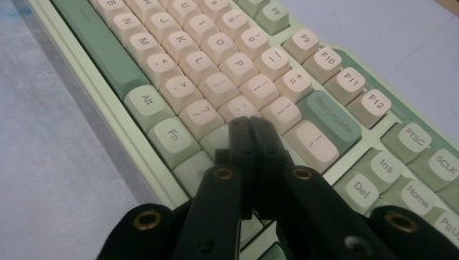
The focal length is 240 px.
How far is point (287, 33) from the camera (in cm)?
16.0
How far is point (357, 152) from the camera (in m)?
0.13
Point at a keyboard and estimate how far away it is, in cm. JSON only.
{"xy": [184, 65], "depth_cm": 13.4}
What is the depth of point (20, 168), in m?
0.12
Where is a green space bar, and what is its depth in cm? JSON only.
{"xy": [120, 70], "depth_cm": 12.5}
